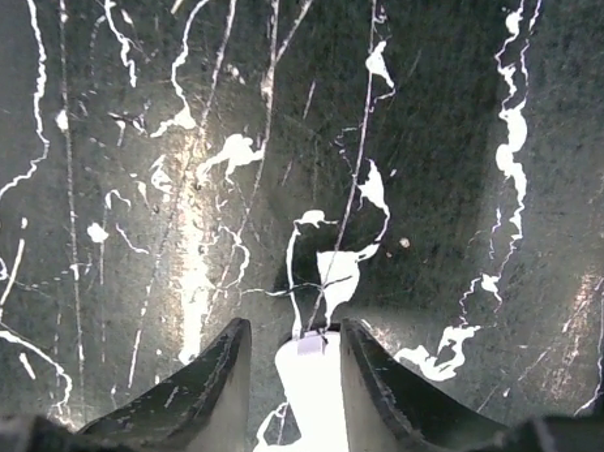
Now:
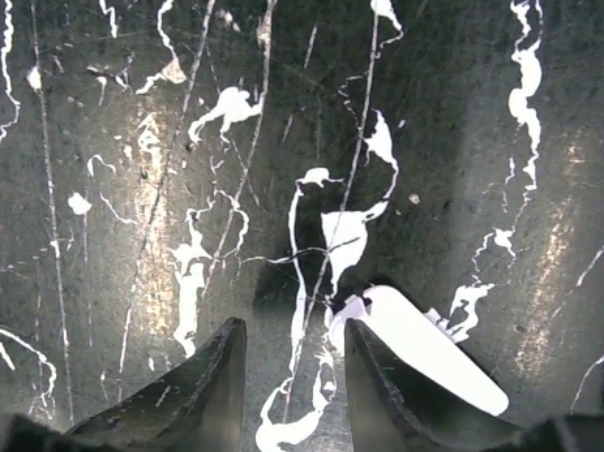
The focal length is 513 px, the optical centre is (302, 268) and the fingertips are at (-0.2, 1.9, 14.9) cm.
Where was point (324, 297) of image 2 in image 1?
[318, 329]
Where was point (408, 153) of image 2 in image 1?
[399, 199]
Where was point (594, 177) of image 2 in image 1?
[579, 230]
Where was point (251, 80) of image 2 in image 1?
[254, 128]
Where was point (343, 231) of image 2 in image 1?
[337, 269]
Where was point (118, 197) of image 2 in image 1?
[131, 228]
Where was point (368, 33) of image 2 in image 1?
[363, 89]
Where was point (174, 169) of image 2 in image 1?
[182, 206]
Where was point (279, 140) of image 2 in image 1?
[279, 183]
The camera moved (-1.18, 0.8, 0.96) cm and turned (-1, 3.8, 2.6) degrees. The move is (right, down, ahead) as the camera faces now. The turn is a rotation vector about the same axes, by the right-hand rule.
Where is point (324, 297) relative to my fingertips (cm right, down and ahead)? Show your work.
Match in image 1: (318, 329)
Lens distortion: small
With the camera's turn undone = (318, 329) rotated by (1, -3.8, -2.6) degrees = (287, 320)
Parallax in x = 287 - 324 = -37 px
Pixels from centre = 287 - 302 = -15 px
Depth = (focal length × move right - pixels from centre × move ahead) / parallax = (513 × (-1.18) - (-15) × 0.96) / (-37) = (-605.34 - (-14.4)) / (-37) = -590.94 / (-37) = 16.0 cm
Right of the camera = (x - centre x) × depth / focal length = (324 - 302) × 16.0 / 513 = 0.7 cm
Down from the camera = (y - centre y) × depth / focal length = (297 - 268) × 16.0 / 513 = 0.9 cm
From the fingertips = (right, down, depth) - fingertips = (0.7, 0.9, 16.0) - (-0.2, 1.9, 14.9) = (0.9, -1.0, 1.1) cm
Would closing now pinch that exact spot? maybe
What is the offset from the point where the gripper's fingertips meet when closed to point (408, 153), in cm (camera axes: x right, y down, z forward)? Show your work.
Match in image 1: (399, 199)
Lens distortion: small
With the camera's turn undone = (399, 199) rotated by (1, -3.8, -2.6) degrees = (361, 187)
Parallax in x = 361 - 408 = -47 px
Pixels from centre = 361 - 302 = 59 px
Depth = (focal length × move right - pixels from centre × move ahead) / parallax = (513 × (-1.18) - 59 × 0.96) / (-47) = (-605.34 - 56.64) / (-47) = -661.98 / (-47) = 14.1 cm
Right of the camera = (x - centre x) × depth / focal length = (408 - 302) × 14.1 / 513 = 2.9 cm
Down from the camera = (y - centre y) × depth / focal length = (153 - 268) × 14.1 / 513 = -3.2 cm
From the fingertips = (right, down, depth) - fingertips = (2.9, -3.2, 14.1) - (-0.2, 1.9, 14.9) = (3.1, -5.1, -0.8) cm
Would closing now pinch that exact spot? no
